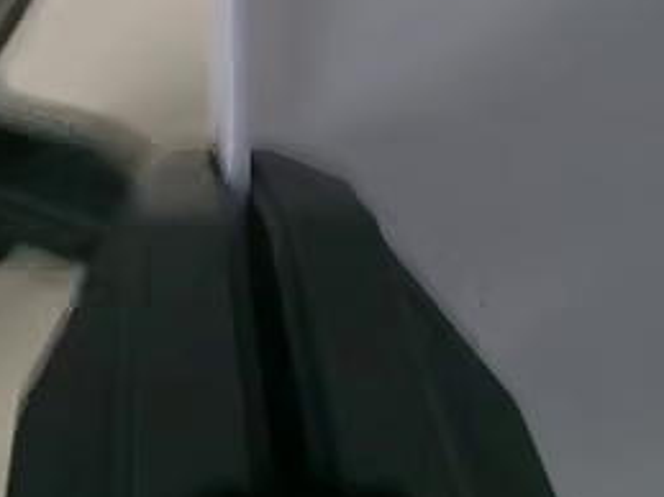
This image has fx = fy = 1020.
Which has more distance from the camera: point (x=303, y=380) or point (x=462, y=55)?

Point (x=462, y=55).

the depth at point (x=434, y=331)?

2.9 in from the camera.

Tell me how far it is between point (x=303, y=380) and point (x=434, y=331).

~0.4 in

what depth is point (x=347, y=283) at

Its depth is about 2.9 in.

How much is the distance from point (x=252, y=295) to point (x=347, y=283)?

I'd say 0.3 in.

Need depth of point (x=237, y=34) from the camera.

I'd say 3.7 in.

